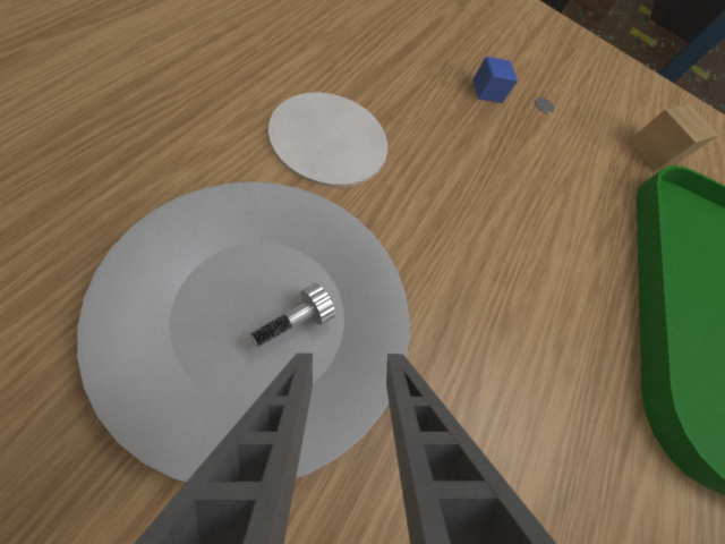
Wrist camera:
distance from the bolt at (312, 307) to the coin at (544, 104) is roughly 346 mm
The distance from the camera to the coin at (544, 104) is 389 mm.
The range offset of the coaster at (327, 139) beyond the plate at (204, 309) is 79 mm.
The nearer to the camera, of the block at (494, 79) and the bolt at (312, 307), is the bolt.
